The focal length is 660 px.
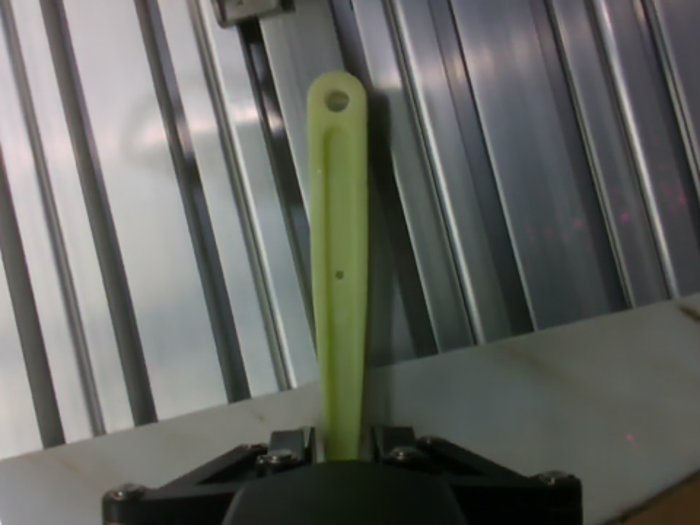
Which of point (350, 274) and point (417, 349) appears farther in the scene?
point (417, 349)

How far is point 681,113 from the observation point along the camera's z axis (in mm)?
266

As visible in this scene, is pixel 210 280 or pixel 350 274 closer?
pixel 350 274

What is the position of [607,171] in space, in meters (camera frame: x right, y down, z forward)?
(0.104, -0.037, 0.267)

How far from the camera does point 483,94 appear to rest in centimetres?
27.1

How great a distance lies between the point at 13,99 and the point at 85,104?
0.029 m

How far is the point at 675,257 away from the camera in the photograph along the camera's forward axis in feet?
0.868

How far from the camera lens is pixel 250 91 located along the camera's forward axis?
27.5 centimetres

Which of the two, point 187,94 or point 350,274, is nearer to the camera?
point 350,274

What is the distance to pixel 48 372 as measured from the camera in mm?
277

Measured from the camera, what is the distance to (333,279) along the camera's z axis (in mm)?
239

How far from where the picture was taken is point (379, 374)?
26.8 cm

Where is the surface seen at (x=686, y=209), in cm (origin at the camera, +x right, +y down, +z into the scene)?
(13.5, -2.1, 26.5)

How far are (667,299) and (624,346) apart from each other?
0.084 ft

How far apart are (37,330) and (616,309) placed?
238 mm

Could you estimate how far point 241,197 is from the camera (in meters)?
0.274

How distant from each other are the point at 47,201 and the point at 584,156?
22.3 cm

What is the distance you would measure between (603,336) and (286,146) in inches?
5.90

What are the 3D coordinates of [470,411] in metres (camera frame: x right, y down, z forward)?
(0.049, 0.060, 0.266)

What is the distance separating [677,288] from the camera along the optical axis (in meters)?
0.264

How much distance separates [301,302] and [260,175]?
0.182 feet
